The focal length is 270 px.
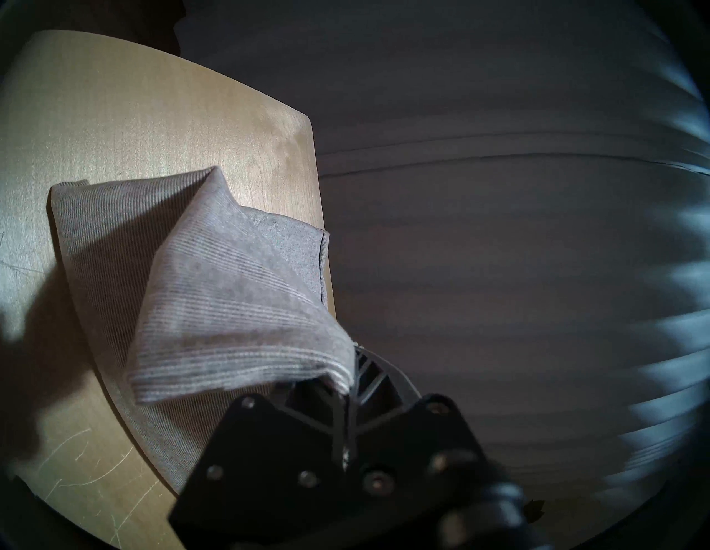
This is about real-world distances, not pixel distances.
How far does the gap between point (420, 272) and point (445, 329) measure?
0.804ft

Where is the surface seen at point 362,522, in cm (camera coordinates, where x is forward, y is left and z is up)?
(4.2, -0.3, -4.5)

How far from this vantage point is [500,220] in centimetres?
87.0

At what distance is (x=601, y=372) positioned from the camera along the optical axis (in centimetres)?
91.8

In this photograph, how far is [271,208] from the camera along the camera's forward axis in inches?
13.05

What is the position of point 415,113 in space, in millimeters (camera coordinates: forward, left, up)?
(820, -213, 509)

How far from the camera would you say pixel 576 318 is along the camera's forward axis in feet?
2.916

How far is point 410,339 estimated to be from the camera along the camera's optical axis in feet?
3.505

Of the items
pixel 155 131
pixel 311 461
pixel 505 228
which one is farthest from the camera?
pixel 505 228

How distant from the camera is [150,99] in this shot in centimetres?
16.7

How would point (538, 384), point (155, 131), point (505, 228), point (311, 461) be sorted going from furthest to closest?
point (538, 384), point (505, 228), point (155, 131), point (311, 461)

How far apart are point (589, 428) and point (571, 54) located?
152.4 centimetres

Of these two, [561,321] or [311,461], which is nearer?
[311,461]

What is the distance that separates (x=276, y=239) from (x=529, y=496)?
192.7 cm

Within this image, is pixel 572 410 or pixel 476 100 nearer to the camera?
pixel 476 100

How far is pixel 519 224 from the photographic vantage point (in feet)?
2.814

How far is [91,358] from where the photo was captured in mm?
129

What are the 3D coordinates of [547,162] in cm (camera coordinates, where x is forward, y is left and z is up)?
(77.7, -63.6, 35.4)

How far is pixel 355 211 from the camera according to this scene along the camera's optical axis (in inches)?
38.31

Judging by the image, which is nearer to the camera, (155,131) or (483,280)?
(155,131)

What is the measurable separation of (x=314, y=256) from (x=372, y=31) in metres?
0.837

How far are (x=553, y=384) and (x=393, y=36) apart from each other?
1406 millimetres

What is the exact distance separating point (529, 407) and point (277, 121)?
4.420ft
